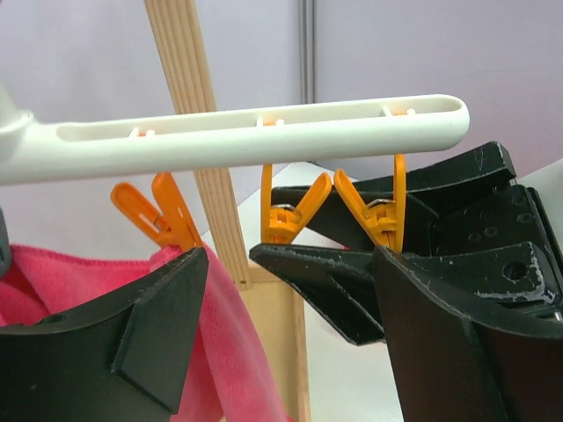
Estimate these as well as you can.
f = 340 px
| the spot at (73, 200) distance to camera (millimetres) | 517 |
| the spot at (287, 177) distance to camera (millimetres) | 934 |
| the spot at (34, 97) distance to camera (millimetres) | 428 |
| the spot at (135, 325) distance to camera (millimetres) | 83 |
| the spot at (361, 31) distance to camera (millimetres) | 747 |
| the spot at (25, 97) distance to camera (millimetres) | 420 |
